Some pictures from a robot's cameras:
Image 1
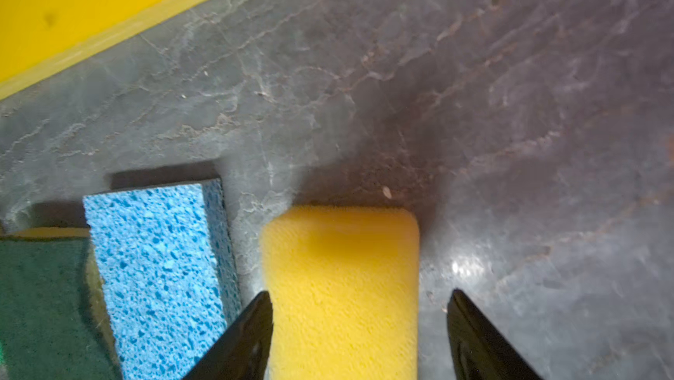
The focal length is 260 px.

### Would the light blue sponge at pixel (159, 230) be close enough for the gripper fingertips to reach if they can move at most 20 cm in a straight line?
yes

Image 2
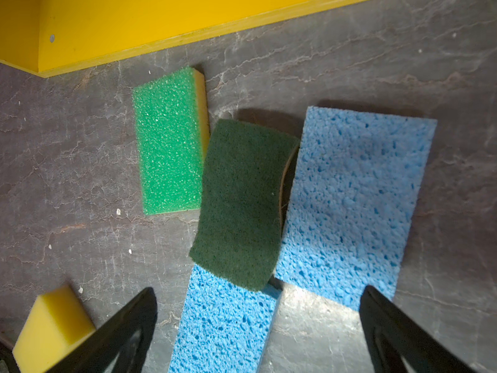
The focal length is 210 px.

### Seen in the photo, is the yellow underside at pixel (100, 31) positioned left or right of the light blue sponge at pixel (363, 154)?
left

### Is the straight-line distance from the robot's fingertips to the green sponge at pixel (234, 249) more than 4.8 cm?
yes

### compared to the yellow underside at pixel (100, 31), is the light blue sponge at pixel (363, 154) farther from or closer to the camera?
closer

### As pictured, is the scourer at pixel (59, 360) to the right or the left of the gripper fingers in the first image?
left

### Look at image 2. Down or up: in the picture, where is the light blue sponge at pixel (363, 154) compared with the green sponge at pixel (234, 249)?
up

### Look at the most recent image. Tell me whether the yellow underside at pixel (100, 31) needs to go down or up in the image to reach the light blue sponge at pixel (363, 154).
down

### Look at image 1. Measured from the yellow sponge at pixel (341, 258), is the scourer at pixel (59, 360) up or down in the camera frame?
down

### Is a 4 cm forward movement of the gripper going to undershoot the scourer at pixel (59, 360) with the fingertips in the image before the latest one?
no

